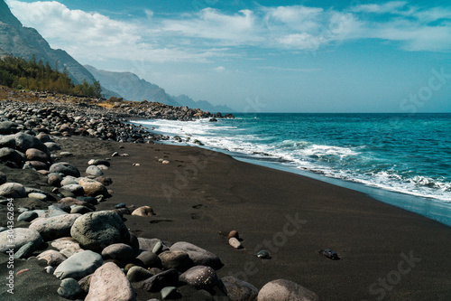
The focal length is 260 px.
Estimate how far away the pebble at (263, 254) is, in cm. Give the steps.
Edge pixels: (256, 254), (270, 254)
True size: about 16.3 cm
Apparent size = 270 - 256 = 14 px
Depth = focal length * true size / apparent size = 260 * 16.3 / 14 = 302.7 cm
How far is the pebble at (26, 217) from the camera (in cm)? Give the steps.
Edge pixels: (17, 216), (38, 216)
True size: about 22.6 cm
Apparent size = 38 - 17 = 21 px
Depth = focal length * true size / apparent size = 260 * 22.6 / 21 = 279.8 cm
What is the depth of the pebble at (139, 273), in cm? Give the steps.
Edge pixels: (127, 278), (150, 271)
True size: about 19.7 cm
Apparent size = sqrt((150 - 127)^2 + (278 - 271)^2) = 24 px
Depth = focal length * true size / apparent size = 260 * 19.7 / 24 = 213.4 cm
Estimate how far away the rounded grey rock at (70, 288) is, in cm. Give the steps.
Edge pixels: (57, 290), (81, 289)
True size: about 17.1 cm
Apparent size = sqrt((81 - 57)^2 + (290 - 289)^2) = 24 px
Depth = focal length * true size / apparent size = 260 * 17.1 / 24 = 185.2 cm
